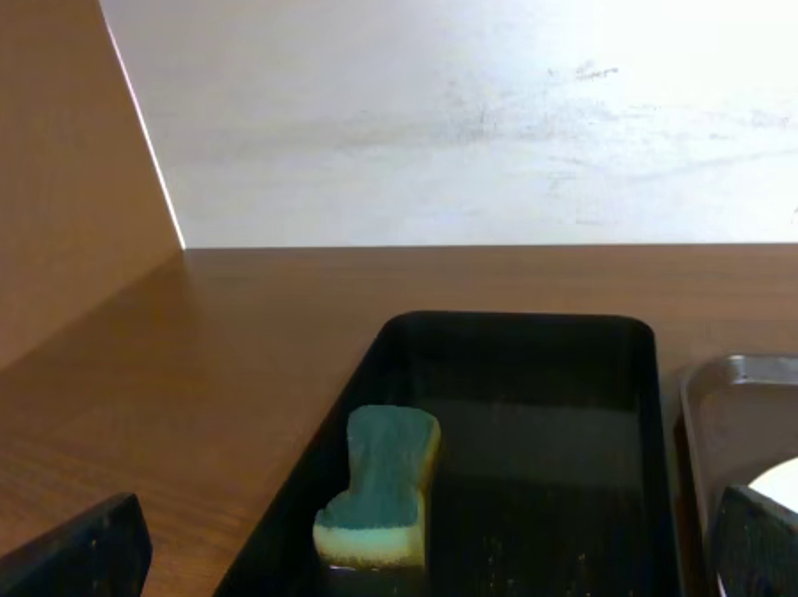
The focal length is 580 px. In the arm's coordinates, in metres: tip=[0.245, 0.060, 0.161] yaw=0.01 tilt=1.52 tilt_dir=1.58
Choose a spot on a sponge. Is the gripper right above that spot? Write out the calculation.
Sponge: pixel (368, 532)
Going straight down, the gripper lands: below the image
Gap right in the image: about -0.048 m
Gap up in the image: about 0.124 m
Image right, in the arm's axes = (cos(yaw), sin(yaw)) = (cos(0.01), sin(0.01)) = (1.000, 0.010)
Image up, in the arm's axes = (-sin(yaw), cos(yaw)) = (-0.010, 1.000)
Move = gap right * image right + gap up * image up = -0.048 * (1.000, 0.010) + 0.124 * (-0.010, 1.000) = (-0.049, 0.124) m
Target = tip + move = (0.245, 0.060) + (-0.049, 0.124) = (0.196, 0.184) m
Distance to move = sqrt((-0.049)^2 + 0.124^2) = 0.133 m
Lined up (within 0.02 m)? 0.133 >= 0.02, so no
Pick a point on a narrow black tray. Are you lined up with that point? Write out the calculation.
Narrow black tray: pixel (553, 553)
Going straight down, the gripper lands: below the image
Gap right in the image: about 0.040 m
Gap up in the image: about 0.128 m
Image right, in the arm's axes = (cos(yaw), sin(yaw)) = (cos(0.01), sin(0.01)) = (1.000, 0.010)
Image up, in the arm's axes = (-sin(yaw), cos(yaw)) = (-0.010, 1.000)
Move = gap right * image right + gap up * image up = 0.040 * (1.000, 0.010) + 0.128 * (-0.010, 1.000) = (0.039, 0.128) m
Target = tip + move = (0.245, 0.060) + (0.039, 0.128) = (0.284, 0.188) m
Distance to move = sqrt(0.039^2 + 0.128^2) = 0.134 m
Lined up (within 0.02 m)? 0.134 >= 0.02, so no
